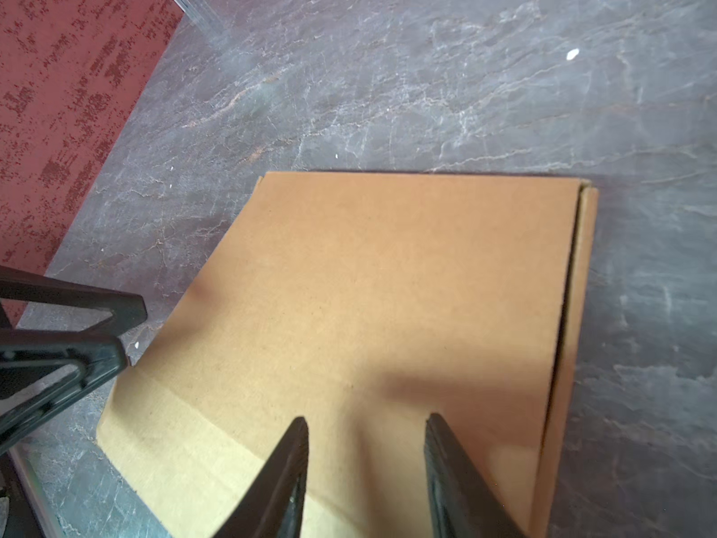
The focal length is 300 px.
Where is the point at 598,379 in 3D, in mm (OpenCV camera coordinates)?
(106, 46, 133)

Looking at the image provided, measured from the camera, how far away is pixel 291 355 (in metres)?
0.137

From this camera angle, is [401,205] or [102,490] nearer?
[401,205]

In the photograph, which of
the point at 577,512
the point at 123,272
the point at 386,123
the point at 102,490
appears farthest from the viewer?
the point at 123,272

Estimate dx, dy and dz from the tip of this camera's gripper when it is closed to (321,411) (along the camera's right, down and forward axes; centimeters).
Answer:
(-1.5, 0.5, 2.6)

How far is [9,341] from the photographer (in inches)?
4.37

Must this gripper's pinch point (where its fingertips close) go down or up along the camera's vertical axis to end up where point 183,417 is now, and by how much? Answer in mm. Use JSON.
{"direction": "down", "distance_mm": 20}

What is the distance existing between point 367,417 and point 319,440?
21 millimetres

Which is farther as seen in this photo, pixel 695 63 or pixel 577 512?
pixel 695 63

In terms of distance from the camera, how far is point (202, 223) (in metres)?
0.319

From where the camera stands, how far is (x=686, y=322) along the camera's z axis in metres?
0.125

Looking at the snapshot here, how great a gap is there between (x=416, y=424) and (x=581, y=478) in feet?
0.268

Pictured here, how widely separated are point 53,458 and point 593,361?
1.543ft

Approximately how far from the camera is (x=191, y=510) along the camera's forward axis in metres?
0.134

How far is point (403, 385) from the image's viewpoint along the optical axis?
112 mm

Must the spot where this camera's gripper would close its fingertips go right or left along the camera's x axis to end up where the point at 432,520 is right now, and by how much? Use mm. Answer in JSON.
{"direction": "right", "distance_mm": 21}

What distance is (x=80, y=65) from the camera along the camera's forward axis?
52.0cm

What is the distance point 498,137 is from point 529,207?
0.086 metres

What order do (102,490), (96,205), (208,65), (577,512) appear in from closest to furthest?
(577,512) → (102,490) → (208,65) → (96,205)

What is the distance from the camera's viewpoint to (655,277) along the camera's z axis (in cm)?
13.3

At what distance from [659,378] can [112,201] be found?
0.601 m

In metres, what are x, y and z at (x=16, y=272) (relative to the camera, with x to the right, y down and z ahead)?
(-0.172, 0.001, 0.154)

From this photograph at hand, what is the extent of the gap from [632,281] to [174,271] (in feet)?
1.187

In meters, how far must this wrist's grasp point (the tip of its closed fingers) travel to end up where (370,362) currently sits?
0.029

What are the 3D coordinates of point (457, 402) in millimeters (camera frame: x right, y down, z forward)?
(34, 42, 104)

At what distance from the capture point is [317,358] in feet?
0.431

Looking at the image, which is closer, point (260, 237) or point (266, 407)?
point (266, 407)
